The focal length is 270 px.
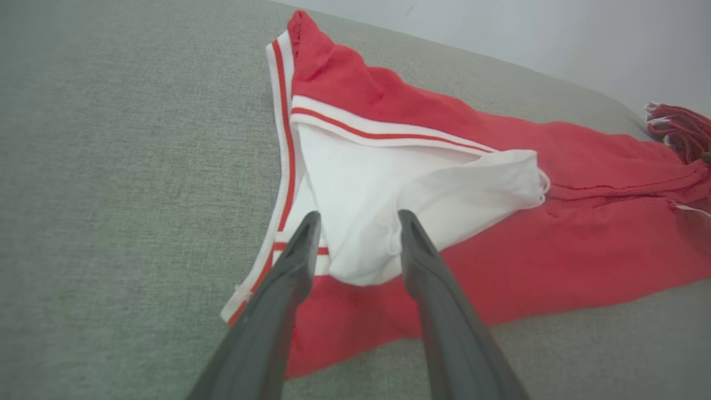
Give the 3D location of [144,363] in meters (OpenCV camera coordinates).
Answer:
(-0.080, 0.058, 0.098)

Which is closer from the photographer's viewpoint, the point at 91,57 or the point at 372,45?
the point at 91,57

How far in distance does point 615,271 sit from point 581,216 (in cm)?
4.2

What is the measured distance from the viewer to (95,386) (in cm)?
9.0

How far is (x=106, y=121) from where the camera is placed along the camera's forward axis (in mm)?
138

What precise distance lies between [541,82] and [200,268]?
0.463m

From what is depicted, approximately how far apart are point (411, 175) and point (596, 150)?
194 mm

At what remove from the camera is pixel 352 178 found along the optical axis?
0.477ft

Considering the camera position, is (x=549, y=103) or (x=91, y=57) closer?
(x=91, y=57)

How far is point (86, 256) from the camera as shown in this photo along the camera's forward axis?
10.7 centimetres

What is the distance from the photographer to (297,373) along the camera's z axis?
4.16 inches

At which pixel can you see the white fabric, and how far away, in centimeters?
[357, 220], 13.3 centimeters

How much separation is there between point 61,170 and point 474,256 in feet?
0.704

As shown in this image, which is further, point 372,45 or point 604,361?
point 372,45

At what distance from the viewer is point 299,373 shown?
0.106 meters

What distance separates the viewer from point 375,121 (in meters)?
0.165

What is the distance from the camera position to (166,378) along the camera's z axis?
9.7 centimetres

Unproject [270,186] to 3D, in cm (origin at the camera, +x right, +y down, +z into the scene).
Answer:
(-4.5, -1.3, 14.4)
